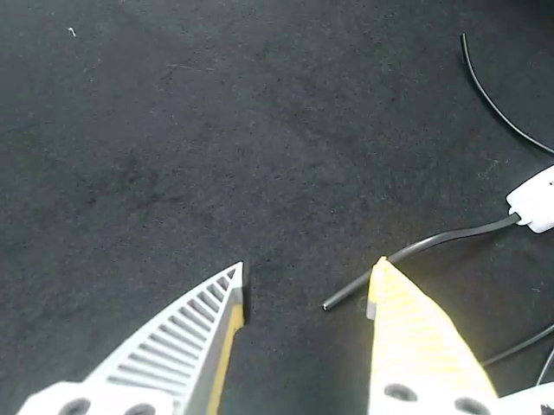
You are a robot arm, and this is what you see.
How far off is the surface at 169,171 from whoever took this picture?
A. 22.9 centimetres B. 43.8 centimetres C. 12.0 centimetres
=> A. 22.9 centimetres
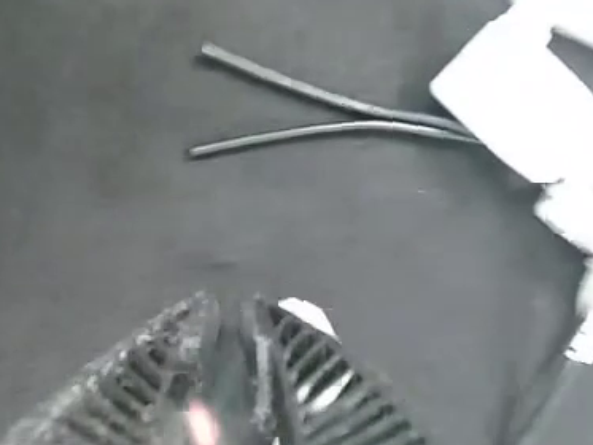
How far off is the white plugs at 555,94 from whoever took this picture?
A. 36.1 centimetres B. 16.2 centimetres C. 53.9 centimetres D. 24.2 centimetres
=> D. 24.2 centimetres
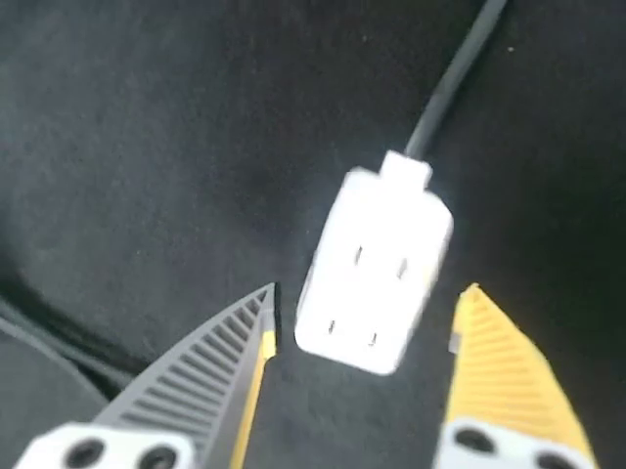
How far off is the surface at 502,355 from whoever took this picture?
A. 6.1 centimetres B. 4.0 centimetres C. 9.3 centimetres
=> C. 9.3 centimetres
